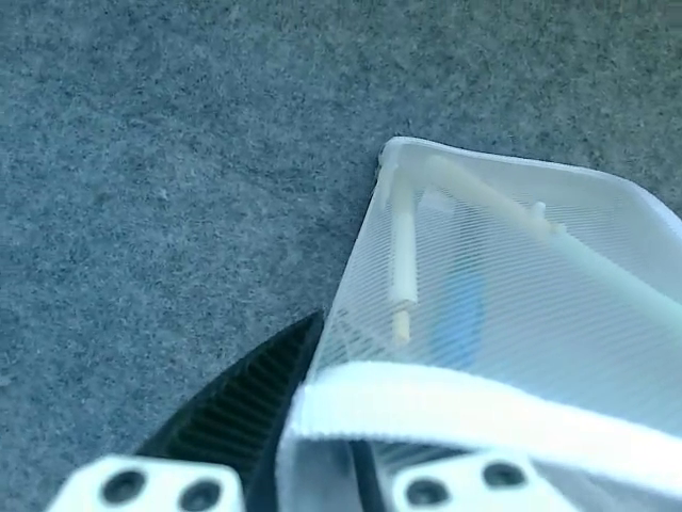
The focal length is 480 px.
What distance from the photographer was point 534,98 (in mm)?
274

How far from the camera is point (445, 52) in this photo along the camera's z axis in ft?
0.899

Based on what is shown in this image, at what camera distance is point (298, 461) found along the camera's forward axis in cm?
9.8

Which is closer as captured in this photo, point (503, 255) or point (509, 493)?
point (509, 493)

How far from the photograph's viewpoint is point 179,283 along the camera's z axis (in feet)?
0.840

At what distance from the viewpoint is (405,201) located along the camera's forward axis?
9.78 inches

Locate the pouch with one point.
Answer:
(598, 320)

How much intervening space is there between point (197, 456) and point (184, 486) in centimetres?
1.0

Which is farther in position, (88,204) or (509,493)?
(88,204)

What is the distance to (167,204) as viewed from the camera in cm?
25.9

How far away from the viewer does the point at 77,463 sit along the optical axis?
24.3 cm

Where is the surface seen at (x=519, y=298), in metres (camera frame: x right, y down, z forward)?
(0.092, 0.022, 0.249)

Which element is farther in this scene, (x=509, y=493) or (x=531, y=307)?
(x=531, y=307)

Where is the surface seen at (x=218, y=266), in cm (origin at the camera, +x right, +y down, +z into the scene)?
(-6.6, 0.6, 25.8)

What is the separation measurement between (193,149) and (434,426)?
0.217 m

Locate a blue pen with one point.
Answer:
[460, 315]

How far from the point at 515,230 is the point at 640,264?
0.069 metres

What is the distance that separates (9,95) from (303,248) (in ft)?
0.589

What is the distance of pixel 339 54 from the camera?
0.271 meters
